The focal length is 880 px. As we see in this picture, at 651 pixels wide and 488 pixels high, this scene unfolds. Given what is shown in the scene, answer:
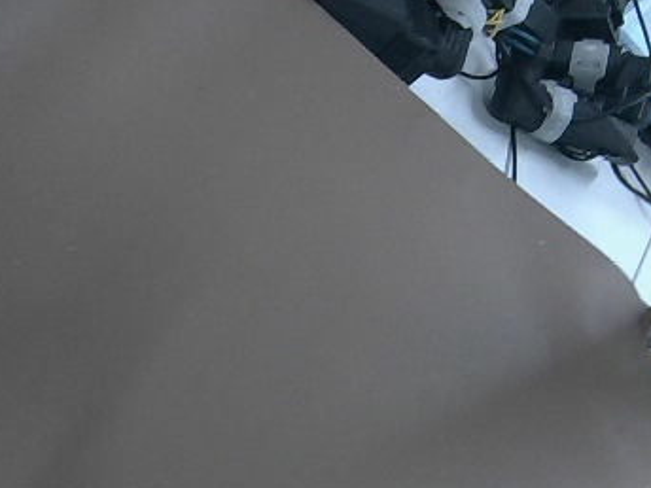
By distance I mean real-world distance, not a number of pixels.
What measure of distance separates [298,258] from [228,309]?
1.83 inches

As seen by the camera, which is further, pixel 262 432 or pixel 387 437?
pixel 387 437

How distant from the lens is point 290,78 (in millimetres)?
446

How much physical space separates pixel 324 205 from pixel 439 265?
0.068 meters

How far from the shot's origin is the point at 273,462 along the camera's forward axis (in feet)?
1.141

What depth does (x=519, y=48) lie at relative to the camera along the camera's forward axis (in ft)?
2.509

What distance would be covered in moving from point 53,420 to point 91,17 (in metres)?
0.190

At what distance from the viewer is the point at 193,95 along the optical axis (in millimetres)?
410

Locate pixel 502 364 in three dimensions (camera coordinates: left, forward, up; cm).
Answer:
(-8.6, 43.2, -5.9)

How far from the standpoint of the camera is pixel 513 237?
1.580 ft

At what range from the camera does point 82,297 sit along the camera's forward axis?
13.21 inches

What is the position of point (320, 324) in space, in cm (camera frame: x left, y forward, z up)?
(0.2, 38.8, -3.6)

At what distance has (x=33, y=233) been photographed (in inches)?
13.28

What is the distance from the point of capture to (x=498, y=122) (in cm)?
78.2

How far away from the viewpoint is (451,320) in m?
0.429

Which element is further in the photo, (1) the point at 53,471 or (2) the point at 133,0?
(2) the point at 133,0

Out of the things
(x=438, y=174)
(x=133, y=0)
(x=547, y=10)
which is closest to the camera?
(x=133, y=0)

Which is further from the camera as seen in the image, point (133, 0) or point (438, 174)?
point (438, 174)

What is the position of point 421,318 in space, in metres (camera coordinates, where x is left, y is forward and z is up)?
(-0.045, 0.419, -0.036)

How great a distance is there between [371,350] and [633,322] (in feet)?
0.626

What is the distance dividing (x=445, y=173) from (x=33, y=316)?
0.241 meters

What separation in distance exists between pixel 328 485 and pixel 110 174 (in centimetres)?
15.7

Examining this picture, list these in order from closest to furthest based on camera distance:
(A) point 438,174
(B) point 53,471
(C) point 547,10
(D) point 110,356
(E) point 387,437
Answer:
(B) point 53,471
(D) point 110,356
(E) point 387,437
(A) point 438,174
(C) point 547,10
